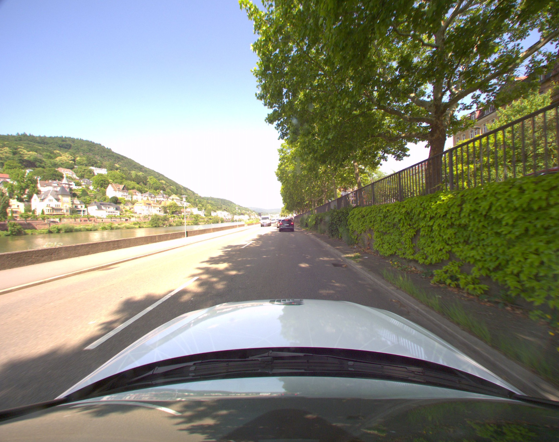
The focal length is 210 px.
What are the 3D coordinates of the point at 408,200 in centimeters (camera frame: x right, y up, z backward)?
(323, 48, -540)

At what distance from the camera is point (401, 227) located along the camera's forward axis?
19.1 ft

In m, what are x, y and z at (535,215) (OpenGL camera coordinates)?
(3.23, 0.05, -2.68)

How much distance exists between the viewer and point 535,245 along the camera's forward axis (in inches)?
104

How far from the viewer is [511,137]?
3212mm

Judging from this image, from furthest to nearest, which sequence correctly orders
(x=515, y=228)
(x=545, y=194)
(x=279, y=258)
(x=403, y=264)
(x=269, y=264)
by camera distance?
(x=279, y=258)
(x=269, y=264)
(x=403, y=264)
(x=515, y=228)
(x=545, y=194)

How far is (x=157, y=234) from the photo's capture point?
16441mm

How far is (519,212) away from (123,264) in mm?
11185

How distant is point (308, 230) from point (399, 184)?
1715 centimetres

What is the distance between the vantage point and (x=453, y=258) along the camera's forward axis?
164 inches

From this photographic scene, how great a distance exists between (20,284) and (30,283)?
18 centimetres

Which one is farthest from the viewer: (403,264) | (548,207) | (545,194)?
(403,264)

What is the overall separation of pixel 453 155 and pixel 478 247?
197 cm

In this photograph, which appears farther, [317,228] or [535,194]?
[317,228]

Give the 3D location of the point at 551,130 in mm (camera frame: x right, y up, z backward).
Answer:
(3495, 1151, -2724)

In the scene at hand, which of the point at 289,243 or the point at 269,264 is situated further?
the point at 289,243

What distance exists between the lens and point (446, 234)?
13.6 ft

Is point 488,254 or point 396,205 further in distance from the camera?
point 396,205

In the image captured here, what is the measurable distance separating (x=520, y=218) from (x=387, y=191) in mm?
4468

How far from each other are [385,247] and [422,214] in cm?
213

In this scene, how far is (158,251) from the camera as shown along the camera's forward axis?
11.4 metres

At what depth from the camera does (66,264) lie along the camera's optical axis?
26.5ft

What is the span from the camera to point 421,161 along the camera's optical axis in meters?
5.33
